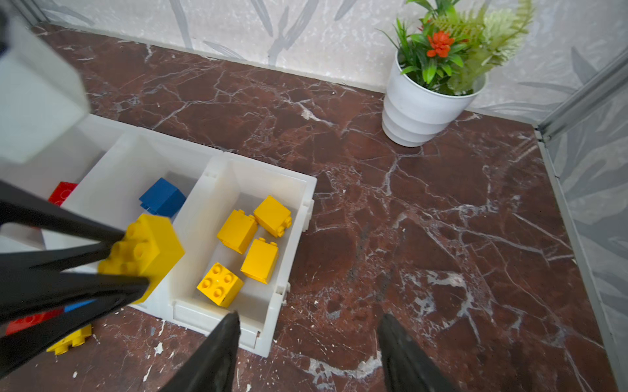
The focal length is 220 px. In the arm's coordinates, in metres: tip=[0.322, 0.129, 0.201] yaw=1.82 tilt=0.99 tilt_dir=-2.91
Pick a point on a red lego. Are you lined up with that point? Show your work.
Red lego: pixel (64, 188)
Where the gripper would land if lowered vertically: (299, 329)
Offset right in the picture ≈ -0.324 m
Offset up in the picture ≈ 0.161 m
Picture right, in the arm's axes = (cos(yaw), sin(yaw)) = (cos(1.82), sin(1.82)) = (-0.247, 0.969)
Picture up, in the arm's axes = (-sin(yaw), cos(yaw)) = (-0.969, -0.247)
Move = offset right × picture right + offset up × picture up = -0.324 × (-0.247, 0.969) + 0.161 × (-0.969, -0.247) = (-0.076, -0.354) m
Target = tip + move = (0.322, 0.129) + (-0.076, -0.354) = (0.246, -0.225) m
Distance to move = √((-0.076)² + (-0.354)²) = 0.362 m
Lined up (within 0.02 m)? 0.362 ≥ 0.02, so no
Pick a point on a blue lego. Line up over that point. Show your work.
Blue lego: pixel (162, 200)
Where the gripper would land if lowered vertically: (299, 329)
Offset right in the picture ≈ -0.180 m
Offset up in the picture ≈ 0.140 m
Picture right, in the arm's axes = (cos(yaw), sin(yaw)) = (cos(1.82), sin(1.82)) = (-0.247, 0.969)
Picture up, in the arm's axes = (-sin(yaw), cos(yaw)) = (-0.969, -0.247)
Move = offset right × picture right + offset up × picture up = -0.180 × (-0.247, 0.969) + 0.140 × (-0.969, -0.247) = (-0.091, -0.209) m
Target = tip + move = (0.322, 0.129) + (-0.091, -0.209) = (0.231, -0.080) m
Distance to move = √((-0.091)² + (-0.209)²) = 0.228 m
Lined up to begin with (within 0.02 m)? 0.228 ≥ 0.02, so no
